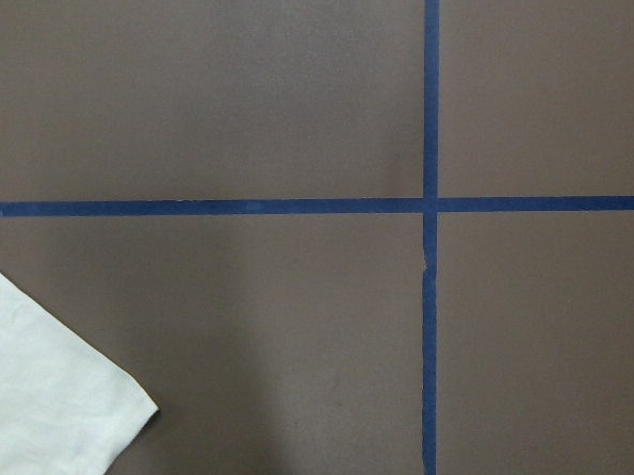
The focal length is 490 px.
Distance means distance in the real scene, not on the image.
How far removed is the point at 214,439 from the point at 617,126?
35.7cm

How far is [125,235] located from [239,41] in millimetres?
152

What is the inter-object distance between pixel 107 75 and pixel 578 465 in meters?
0.43

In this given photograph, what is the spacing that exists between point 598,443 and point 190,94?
38.1cm

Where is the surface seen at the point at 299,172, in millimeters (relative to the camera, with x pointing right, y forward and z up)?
(-12, 337, 45)

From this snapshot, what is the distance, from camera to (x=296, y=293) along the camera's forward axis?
1.119 feet

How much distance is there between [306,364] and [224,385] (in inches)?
2.31

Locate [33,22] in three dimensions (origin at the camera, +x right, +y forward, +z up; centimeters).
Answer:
(-18.6, 32.8, 14.1)

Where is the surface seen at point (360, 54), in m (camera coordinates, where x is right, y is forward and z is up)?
(0.030, 0.334, 0.124)

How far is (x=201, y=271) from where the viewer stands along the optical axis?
1.111 feet

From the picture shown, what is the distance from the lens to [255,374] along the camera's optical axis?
34.3 centimetres

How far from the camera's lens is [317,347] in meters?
0.34

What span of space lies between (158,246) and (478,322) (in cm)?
22.9

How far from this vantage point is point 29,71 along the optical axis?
0.33 metres

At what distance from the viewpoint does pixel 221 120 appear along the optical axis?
334 mm

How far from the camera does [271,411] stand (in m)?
0.34

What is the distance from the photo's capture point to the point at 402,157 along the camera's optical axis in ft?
1.11

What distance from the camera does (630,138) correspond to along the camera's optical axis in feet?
1.12
